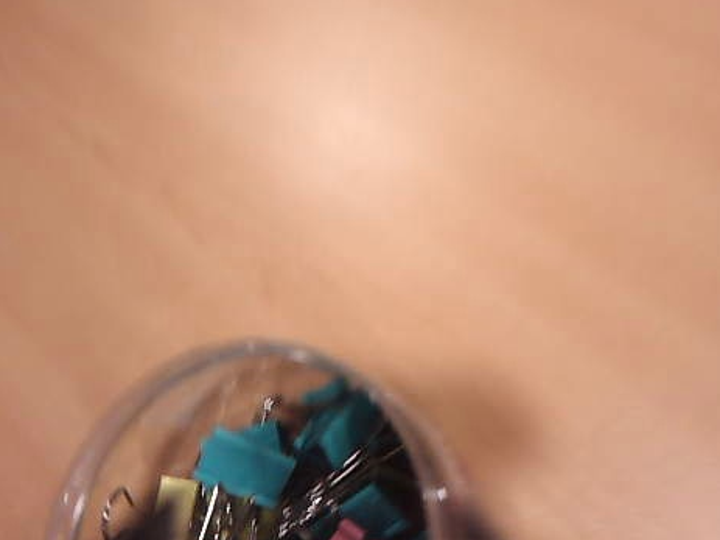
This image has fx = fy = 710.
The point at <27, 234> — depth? about 31.1 cm
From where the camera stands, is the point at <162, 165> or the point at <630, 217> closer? the point at <630, 217>
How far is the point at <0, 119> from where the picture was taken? about 34.3 cm
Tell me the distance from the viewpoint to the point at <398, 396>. about 23.9 cm
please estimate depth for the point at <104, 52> about 34.1 cm
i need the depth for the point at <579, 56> about 26.8 cm
